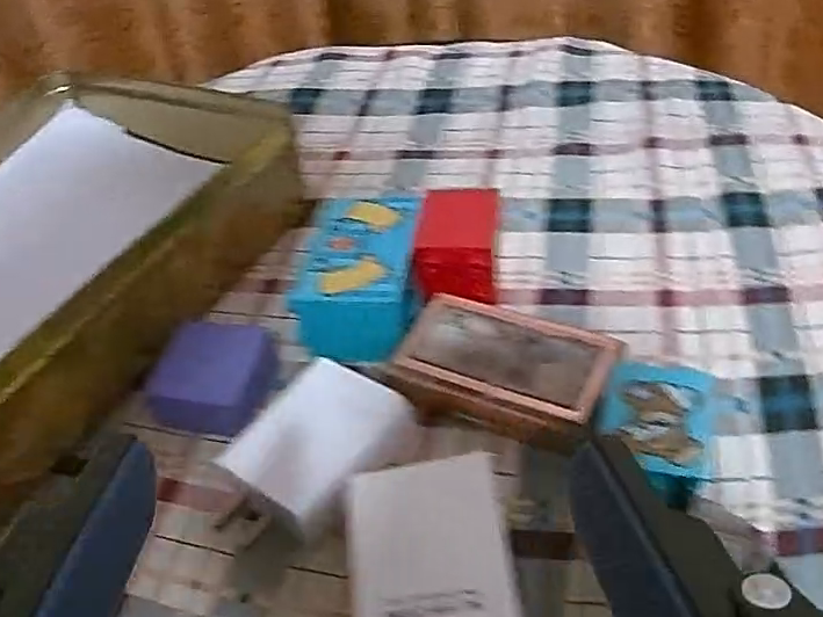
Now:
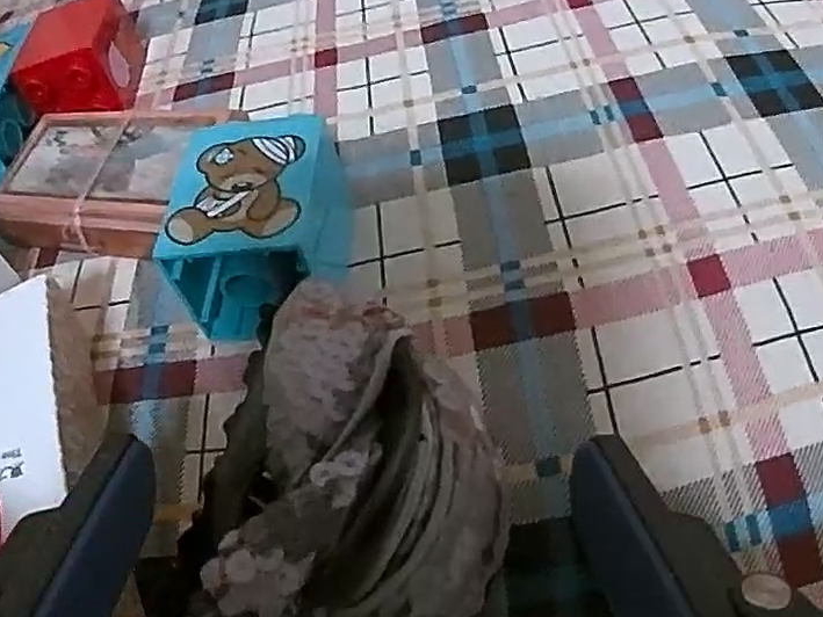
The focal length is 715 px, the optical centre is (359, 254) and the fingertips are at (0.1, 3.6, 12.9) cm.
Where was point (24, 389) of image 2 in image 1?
[479, 543]
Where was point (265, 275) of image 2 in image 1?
[665, 488]
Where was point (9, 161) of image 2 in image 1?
[409, 328]
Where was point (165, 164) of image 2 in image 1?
[566, 374]
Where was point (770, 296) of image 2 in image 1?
out of view
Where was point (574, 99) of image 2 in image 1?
out of view
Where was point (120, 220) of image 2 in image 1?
[523, 412]
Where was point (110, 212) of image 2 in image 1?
[516, 403]
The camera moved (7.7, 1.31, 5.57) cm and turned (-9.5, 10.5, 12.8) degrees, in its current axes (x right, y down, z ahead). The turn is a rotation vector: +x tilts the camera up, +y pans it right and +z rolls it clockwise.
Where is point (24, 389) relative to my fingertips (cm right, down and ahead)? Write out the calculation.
Same point in image 1: (479, 543)
Lens distortion: too large to triangulate
Depth ≈ 12.9 cm
Right of the camera ≈ -6.6 cm
Down from the camera ≈ 2.7 cm
From the fingertips = (right, down, depth) - fingertips = (-6.6, 2.7, 12.9) - (0.1, 3.6, 12.9) = (-6.7, -0.9, 0.0) cm
Between the fingers? no
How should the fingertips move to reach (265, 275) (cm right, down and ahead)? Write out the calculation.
Same point in image 1: (665, 488)
Lens distortion: too large to triangulate
Depth ≈ 14.0 cm
Right of the camera = (x - centre x) · depth / focal length = (265 - 359) · 14.0 / 715 = -1.8 cm
Down from the camera = (y - centre y) · depth / focal length = (275 - 254) · 14.0 / 715 = 0.4 cm
From the fingertips = (right, down, depth) - fingertips = (-1.8, 0.4, 14.0) - (0.1, 3.6, 12.9) = (-1.9, -3.2, 1.1) cm
Between the fingers? no
